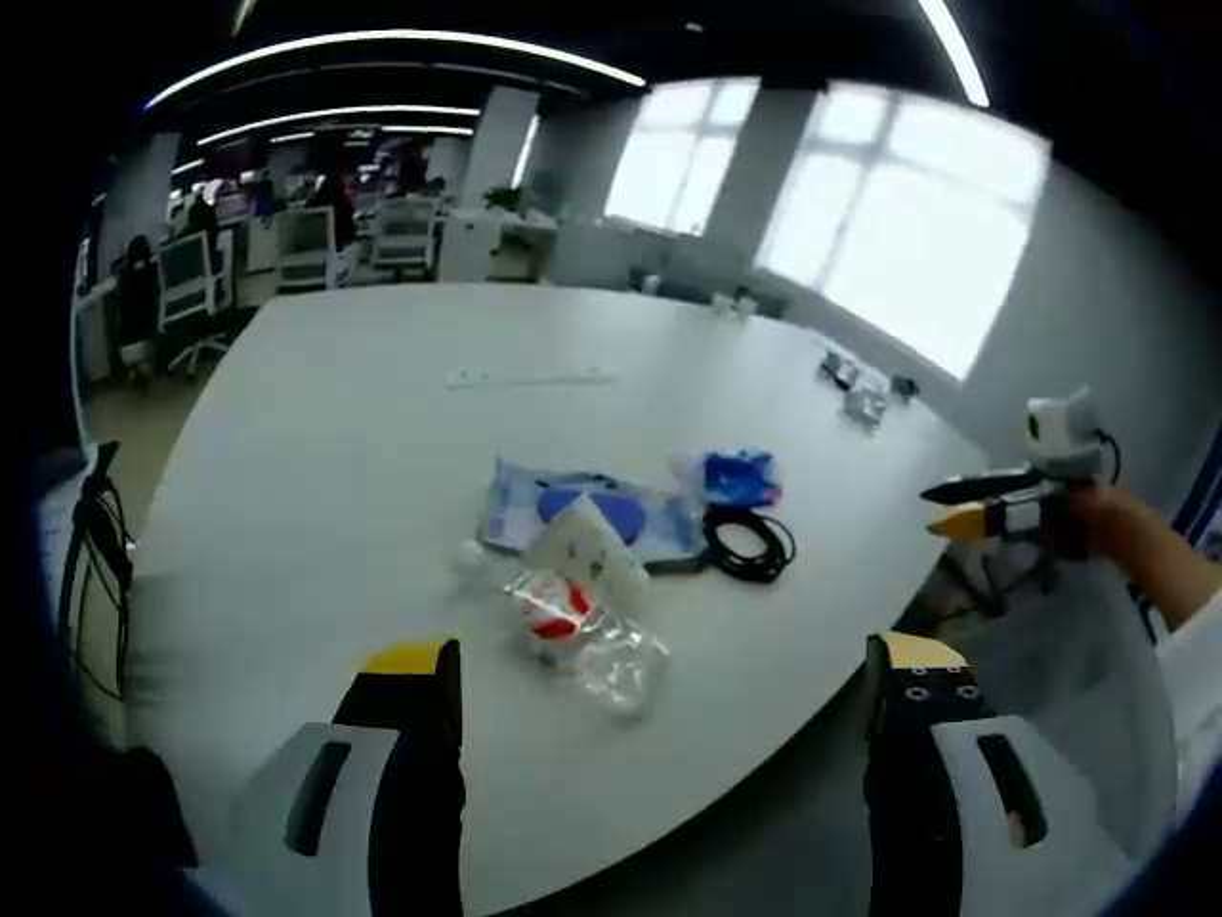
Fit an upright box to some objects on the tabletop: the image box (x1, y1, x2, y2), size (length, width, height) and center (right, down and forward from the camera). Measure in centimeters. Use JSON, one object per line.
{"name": "clear plastic bag", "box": [504, 571, 668, 718], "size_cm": [11.9, 4.6, 5.6], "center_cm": [-2.2, 13.1, 25.9]}

